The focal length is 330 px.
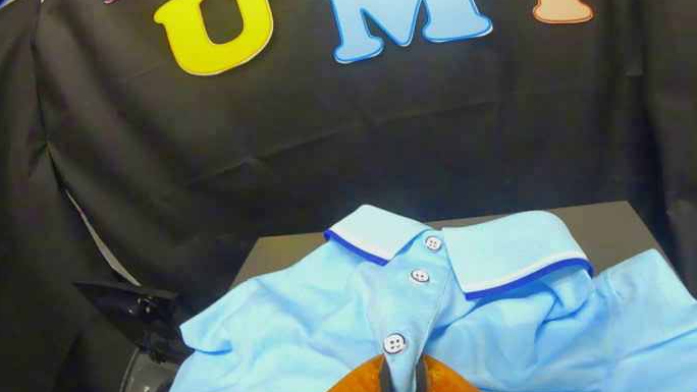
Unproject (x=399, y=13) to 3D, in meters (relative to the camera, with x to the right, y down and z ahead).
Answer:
(0.091, -0.482, 0.651)

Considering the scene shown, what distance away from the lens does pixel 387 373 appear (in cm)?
11.8

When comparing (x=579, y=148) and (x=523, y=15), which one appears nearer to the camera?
(x=523, y=15)

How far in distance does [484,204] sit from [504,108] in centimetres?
30.8

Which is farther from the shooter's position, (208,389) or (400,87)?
(400,87)

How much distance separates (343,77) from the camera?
2.451 ft

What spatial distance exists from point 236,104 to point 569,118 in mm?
848

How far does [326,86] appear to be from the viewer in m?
0.76

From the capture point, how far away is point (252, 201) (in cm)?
90.6

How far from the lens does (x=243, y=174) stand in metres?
0.87

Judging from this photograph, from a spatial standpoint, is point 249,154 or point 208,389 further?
point 249,154

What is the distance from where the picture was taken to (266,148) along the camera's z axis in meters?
0.85

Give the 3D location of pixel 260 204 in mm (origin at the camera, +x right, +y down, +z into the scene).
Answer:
(-247, 22, 912)

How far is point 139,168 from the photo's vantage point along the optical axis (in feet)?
2.67

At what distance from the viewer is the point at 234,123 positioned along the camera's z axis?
81.6 cm

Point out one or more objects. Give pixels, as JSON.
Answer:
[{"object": "washing machine", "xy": [144, 389]}, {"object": "light blue polo shirt", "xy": [546, 348]}]

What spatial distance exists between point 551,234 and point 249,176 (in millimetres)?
802

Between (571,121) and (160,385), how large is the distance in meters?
1.21
